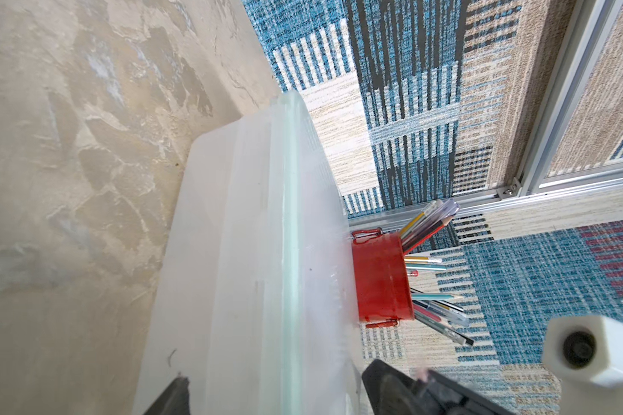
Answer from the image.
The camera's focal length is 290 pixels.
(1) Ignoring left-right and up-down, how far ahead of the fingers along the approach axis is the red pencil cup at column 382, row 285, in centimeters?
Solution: 17.4 cm
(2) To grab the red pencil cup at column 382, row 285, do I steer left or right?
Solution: right
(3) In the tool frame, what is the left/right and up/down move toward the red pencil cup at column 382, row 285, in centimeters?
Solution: right 9.7 cm, then down 9.4 cm
